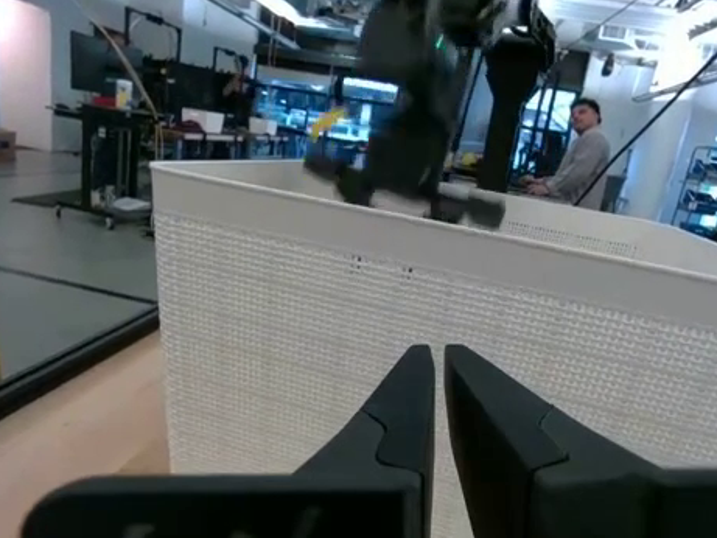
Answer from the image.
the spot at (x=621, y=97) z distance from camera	4718 mm
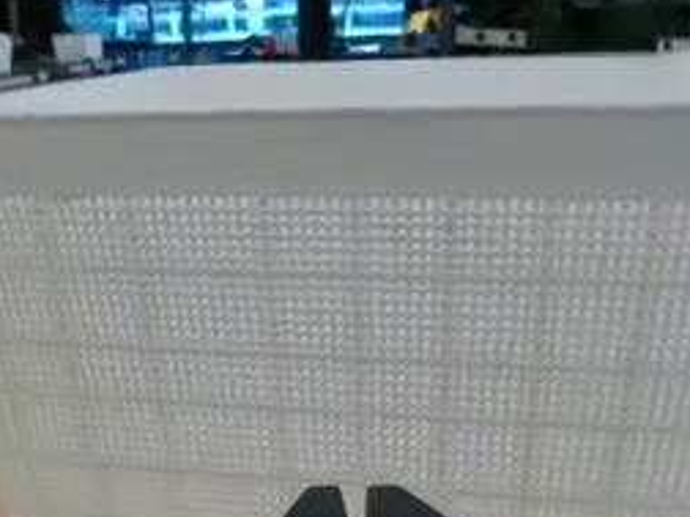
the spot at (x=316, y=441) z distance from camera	251 mm
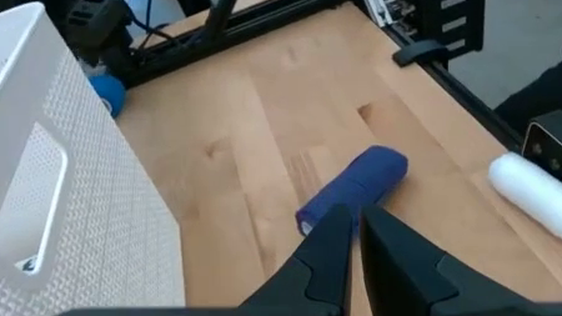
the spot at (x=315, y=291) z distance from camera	61 mm
